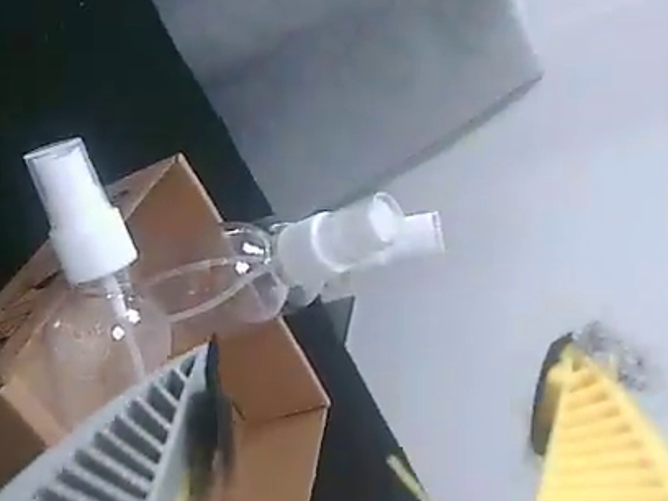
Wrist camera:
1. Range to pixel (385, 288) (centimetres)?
136.5
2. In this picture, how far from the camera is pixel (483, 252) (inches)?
50.7
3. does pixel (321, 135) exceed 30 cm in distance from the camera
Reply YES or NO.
YES.
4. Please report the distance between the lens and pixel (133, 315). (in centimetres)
24.5
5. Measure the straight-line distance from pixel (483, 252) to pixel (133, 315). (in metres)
1.092
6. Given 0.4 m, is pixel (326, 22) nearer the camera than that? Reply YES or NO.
NO.
